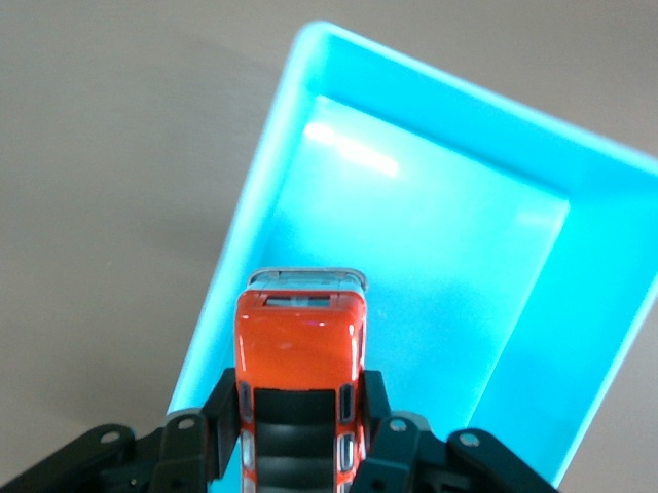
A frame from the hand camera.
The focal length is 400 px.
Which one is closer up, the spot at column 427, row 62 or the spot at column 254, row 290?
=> the spot at column 254, row 290
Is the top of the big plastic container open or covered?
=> Open, with no lid
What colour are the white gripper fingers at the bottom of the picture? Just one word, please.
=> Black
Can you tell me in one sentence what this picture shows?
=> A black gripper holds an orange toy vehicle over the edge of an empty bright blue bin on a plain greyish surface.
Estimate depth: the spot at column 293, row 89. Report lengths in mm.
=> 210 millimetres
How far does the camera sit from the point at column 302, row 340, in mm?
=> 126 millimetres
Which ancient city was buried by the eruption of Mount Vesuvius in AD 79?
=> Pompeii (Herculaneum was buried too)
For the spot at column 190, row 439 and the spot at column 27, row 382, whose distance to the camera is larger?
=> the spot at column 27, row 382
